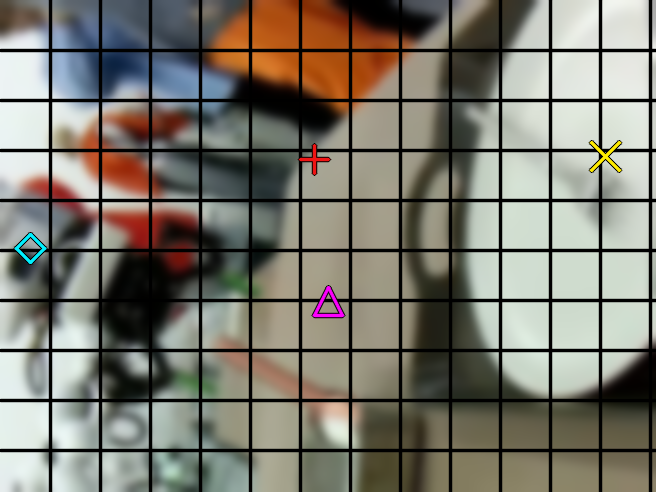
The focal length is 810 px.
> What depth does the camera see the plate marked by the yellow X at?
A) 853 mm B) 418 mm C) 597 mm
B
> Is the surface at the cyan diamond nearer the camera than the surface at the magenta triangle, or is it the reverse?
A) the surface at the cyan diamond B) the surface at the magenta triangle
A
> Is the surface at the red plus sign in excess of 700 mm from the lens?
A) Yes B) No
A
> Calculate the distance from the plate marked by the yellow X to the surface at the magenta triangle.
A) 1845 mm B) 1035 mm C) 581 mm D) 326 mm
C
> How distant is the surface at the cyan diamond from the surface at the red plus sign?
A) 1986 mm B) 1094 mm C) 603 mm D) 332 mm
C
